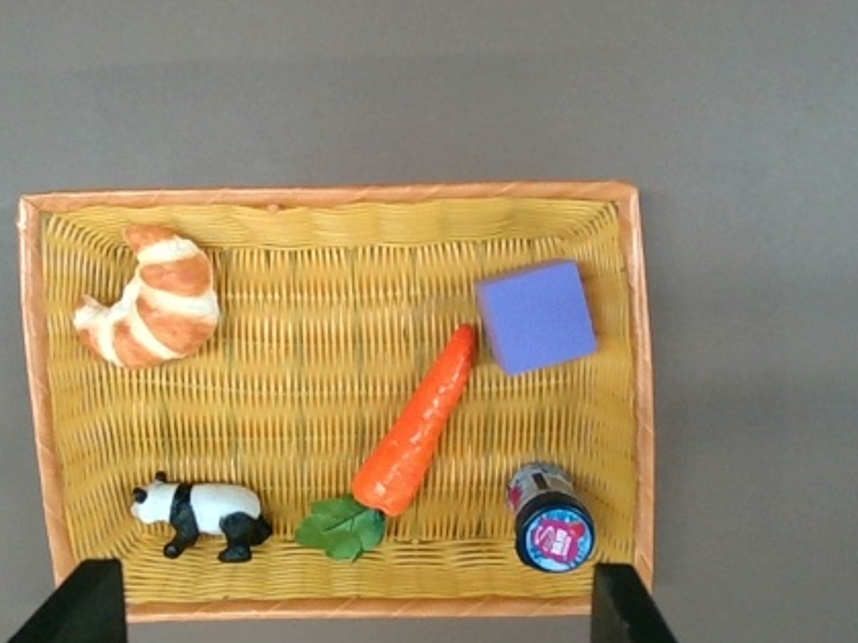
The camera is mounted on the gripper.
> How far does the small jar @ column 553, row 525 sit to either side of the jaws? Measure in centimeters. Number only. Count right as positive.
10.0
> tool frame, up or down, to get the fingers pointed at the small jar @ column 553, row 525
down
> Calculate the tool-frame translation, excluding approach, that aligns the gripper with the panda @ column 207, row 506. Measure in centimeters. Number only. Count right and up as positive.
(-12.8, -10.6)
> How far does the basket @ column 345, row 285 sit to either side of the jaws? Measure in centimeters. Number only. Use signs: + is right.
-3.5
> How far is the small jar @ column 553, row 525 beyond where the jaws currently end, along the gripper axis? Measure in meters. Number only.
0.317
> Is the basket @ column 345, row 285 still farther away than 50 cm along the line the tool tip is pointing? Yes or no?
No
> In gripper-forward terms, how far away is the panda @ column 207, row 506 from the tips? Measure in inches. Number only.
14.6
